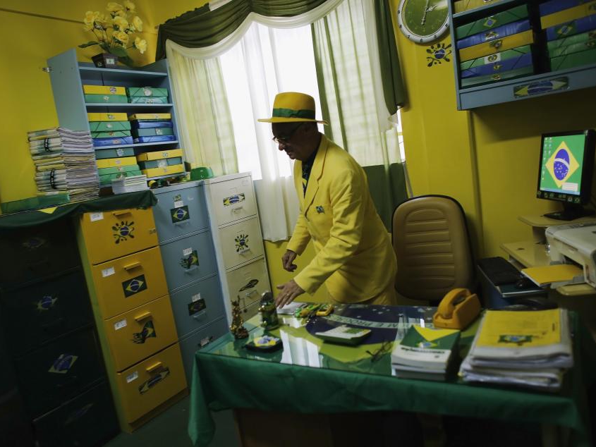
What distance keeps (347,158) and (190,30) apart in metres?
2.49

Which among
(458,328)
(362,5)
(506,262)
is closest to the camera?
(458,328)

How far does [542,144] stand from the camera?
2469 millimetres

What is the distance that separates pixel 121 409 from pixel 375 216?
2.02 metres

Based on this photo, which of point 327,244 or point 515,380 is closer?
point 515,380

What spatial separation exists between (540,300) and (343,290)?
85 centimetres

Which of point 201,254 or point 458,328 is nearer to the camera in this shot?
point 458,328

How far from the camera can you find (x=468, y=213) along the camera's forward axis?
2961 mm

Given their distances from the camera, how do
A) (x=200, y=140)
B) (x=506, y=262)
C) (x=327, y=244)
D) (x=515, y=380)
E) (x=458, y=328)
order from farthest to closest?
(x=200, y=140), (x=506, y=262), (x=327, y=244), (x=458, y=328), (x=515, y=380)

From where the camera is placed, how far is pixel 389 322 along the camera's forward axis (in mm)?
1743

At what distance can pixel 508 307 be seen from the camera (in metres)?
1.65

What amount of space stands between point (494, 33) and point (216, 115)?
2327mm

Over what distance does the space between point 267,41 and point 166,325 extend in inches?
88.5

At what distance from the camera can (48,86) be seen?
3372mm

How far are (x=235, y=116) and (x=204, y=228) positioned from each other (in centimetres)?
105

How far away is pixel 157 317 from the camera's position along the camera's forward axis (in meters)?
3.04

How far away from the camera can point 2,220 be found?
235cm

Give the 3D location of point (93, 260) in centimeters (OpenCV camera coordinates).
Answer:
(-121, 22, 270)

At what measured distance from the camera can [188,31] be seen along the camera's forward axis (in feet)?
12.7

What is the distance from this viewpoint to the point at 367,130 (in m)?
3.22

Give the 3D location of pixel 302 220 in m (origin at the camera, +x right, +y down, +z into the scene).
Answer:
(0.02, -0.02, 2.40)

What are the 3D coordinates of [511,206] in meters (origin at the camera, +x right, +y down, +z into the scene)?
(1.34, -0.10, 2.83)

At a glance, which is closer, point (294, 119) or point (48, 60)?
point (294, 119)
